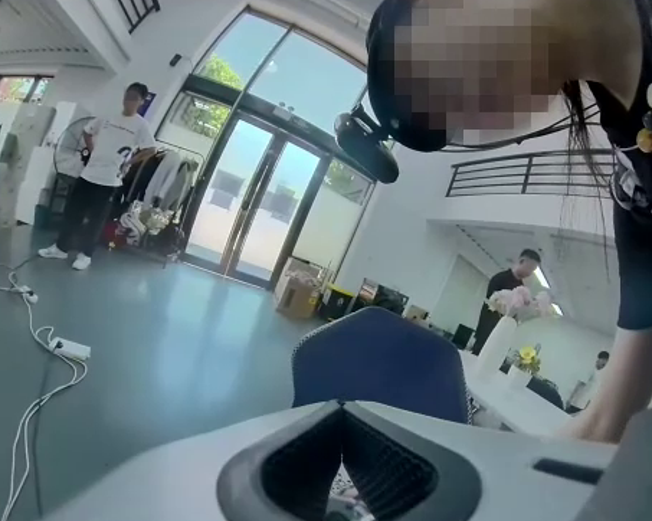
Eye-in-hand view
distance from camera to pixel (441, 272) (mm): 4195
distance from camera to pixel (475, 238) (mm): 4103
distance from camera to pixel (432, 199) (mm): 3850
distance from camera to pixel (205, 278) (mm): 2704
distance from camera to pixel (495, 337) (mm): 509
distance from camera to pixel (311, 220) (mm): 3486
